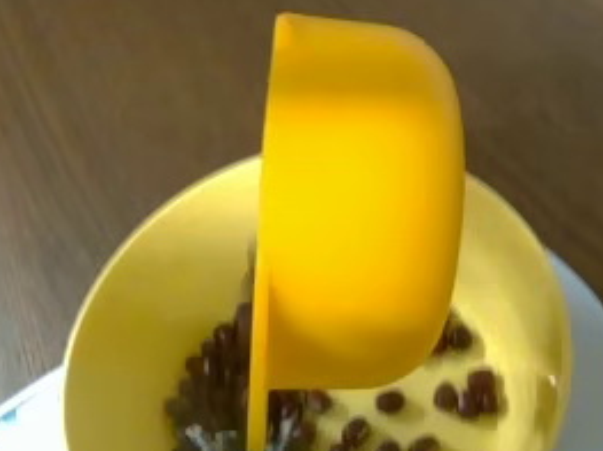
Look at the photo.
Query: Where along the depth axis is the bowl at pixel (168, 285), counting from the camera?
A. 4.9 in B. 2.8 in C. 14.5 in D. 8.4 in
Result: D
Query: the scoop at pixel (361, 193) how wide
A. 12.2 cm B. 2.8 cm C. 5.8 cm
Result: B
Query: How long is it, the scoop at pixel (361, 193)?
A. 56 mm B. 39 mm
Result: A
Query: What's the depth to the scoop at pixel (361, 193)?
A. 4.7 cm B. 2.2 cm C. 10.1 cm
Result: C
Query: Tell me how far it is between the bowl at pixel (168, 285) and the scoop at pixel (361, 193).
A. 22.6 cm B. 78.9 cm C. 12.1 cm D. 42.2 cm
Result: C
